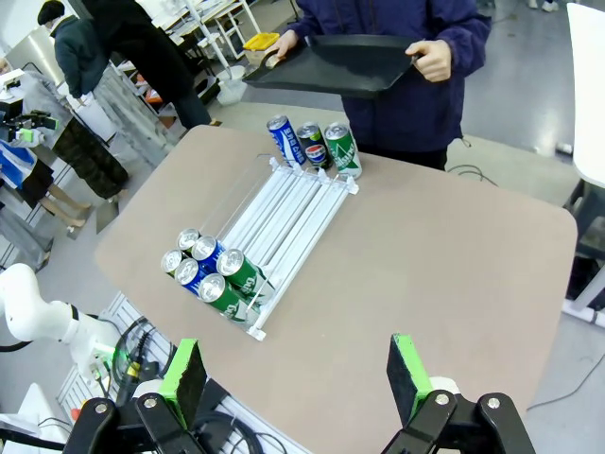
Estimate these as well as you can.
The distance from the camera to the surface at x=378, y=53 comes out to 2.2 ft.
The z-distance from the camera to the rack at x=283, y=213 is 2.5 ft.
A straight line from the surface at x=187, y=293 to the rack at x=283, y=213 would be 0.9 ft long.
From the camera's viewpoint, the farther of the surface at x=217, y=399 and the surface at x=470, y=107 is the surface at x=470, y=107.
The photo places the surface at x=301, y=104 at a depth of 8.4 ft.
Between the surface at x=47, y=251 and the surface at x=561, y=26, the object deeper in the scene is the surface at x=47, y=251.
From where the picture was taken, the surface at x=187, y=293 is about 2.5 ft away.
